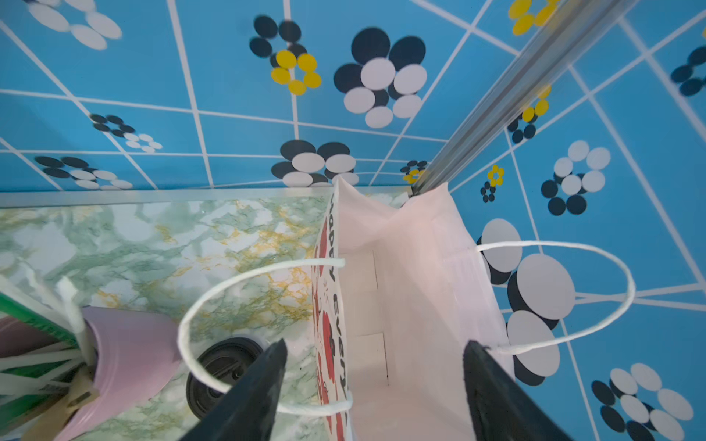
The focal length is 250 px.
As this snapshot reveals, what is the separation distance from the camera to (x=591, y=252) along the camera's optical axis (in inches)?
10.53

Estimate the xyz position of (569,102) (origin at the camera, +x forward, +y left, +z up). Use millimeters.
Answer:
(286, -234, 123)

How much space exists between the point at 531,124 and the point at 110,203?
615mm

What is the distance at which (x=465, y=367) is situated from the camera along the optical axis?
0.090 metres

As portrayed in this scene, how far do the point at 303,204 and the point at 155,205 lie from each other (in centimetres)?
22.7

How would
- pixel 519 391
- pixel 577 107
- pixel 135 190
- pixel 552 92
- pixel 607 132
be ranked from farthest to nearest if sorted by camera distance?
pixel 135 190
pixel 552 92
pixel 577 107
pixel 607 132
pixel 519 391

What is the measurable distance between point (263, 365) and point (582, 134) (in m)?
0.359

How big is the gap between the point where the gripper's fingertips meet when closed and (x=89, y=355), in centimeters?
24.2

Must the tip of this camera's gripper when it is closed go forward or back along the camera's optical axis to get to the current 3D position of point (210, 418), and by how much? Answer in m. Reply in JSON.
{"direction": "back", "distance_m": 0.032}

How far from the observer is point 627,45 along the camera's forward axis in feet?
0.774

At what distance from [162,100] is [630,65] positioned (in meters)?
0.500

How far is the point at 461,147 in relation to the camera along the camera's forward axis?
0.425 meters

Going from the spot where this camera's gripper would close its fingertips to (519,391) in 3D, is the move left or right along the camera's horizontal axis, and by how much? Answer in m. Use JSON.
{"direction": "right", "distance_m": 0.041}

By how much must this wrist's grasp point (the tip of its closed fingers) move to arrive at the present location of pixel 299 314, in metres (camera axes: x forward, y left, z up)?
(0.292, 0.107, -0.094)

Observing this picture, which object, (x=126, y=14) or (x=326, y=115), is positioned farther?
(x=326, y=115)

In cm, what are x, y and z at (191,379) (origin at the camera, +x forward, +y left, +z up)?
(29.9, 21.4, -18.5)

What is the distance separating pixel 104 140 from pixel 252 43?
10.03 inches

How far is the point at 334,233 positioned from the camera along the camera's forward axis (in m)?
0.175

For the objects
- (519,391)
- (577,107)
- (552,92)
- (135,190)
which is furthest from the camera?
(135,190)

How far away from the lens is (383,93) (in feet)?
1.115

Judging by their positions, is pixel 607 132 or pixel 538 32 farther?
pixel 538 32

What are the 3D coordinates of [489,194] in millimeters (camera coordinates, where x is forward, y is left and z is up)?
(402, -200, 33)

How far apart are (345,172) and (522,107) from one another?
0.299 meters

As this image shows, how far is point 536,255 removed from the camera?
328 millimetres

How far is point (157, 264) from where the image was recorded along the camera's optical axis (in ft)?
1.169

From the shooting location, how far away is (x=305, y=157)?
43.0 centimetres

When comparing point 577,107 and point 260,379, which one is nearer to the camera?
point 260,379
